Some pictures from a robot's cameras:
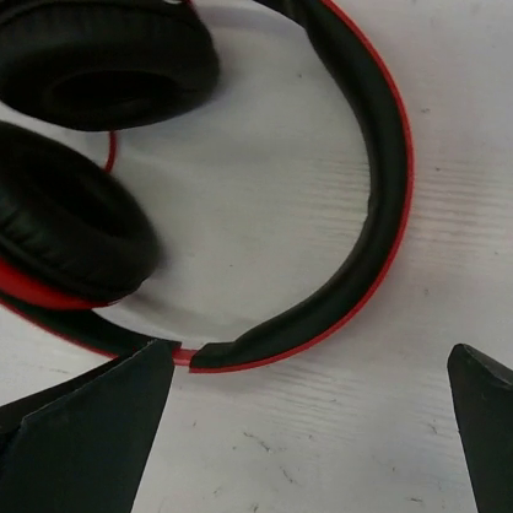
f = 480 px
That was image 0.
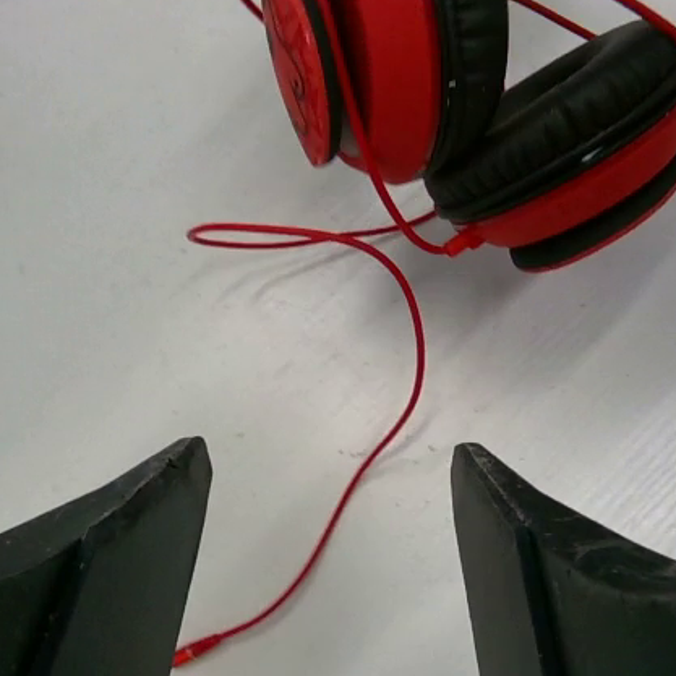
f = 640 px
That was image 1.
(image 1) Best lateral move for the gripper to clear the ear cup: left.
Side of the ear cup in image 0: left.
